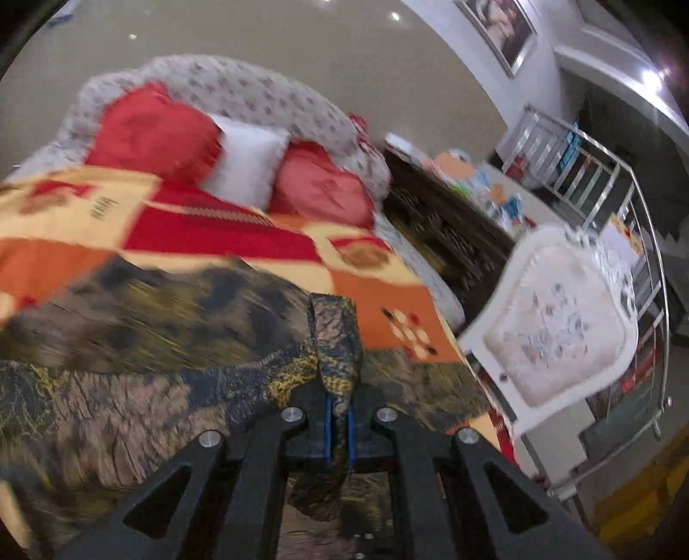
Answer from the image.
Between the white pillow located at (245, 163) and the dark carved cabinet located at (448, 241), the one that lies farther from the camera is the dark carved cabinet.
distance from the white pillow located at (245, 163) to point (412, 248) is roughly 72.6 cm
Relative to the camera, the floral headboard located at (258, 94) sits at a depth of 64.9 cm.
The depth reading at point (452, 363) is 46.7 cm.
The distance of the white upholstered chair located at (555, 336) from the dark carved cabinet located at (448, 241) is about 66.2 cm.
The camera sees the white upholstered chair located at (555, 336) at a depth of 49.6 cm.
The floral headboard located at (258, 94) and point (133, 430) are 91.5 cm apart.
